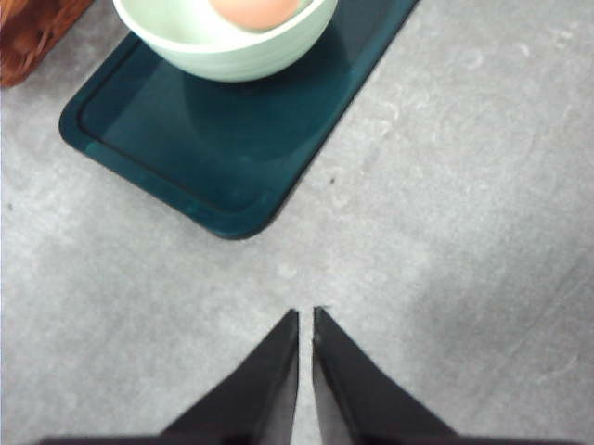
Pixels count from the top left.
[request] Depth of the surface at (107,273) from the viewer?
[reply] Approx. 24.3 centimetres
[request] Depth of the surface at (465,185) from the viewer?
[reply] Approx. 23.5 centimetres
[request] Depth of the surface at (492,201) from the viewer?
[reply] Approx. 23.0 centimetres
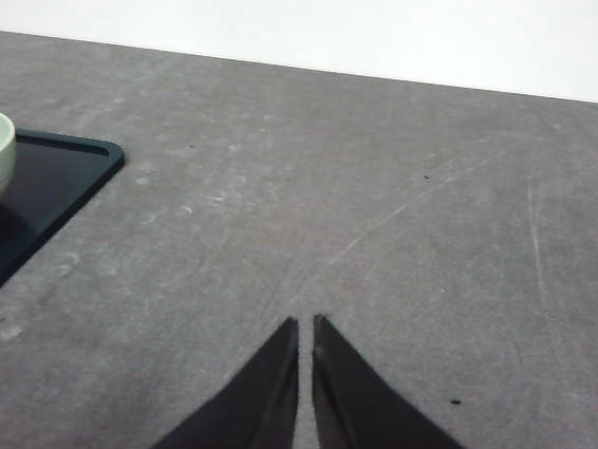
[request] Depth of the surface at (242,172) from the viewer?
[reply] Approx. 42.6 centimetres
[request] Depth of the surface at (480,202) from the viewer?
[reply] Approx. 41.8 centimetres
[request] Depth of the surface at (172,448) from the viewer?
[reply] Approx. 7.0 centimetres
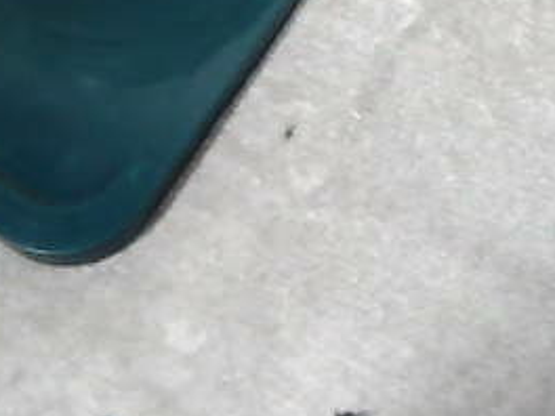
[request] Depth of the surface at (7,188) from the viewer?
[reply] Approx. 24.2 centimetres
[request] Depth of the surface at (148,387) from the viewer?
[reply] Approx. 22.6 centimetres
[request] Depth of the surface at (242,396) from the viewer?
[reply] Approx. 22.4 centimetres
